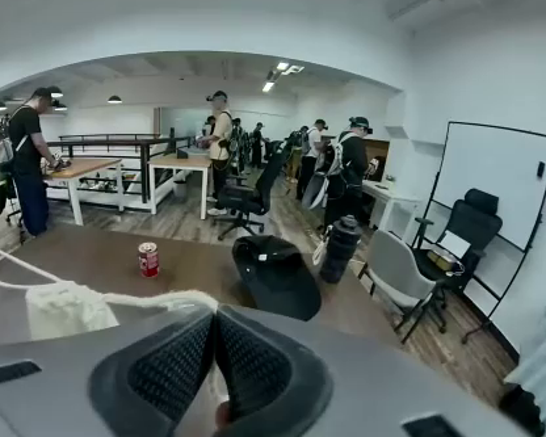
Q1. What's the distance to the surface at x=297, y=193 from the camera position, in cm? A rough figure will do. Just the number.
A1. 409

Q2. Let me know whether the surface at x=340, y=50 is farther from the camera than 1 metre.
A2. yes

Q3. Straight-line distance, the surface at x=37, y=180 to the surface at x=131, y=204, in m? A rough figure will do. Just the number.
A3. 1.40

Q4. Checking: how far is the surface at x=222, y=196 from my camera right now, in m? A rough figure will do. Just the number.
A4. 2.11

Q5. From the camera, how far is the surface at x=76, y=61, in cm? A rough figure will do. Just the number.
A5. 126

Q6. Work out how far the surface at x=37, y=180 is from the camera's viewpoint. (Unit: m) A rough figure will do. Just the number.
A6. 0.88

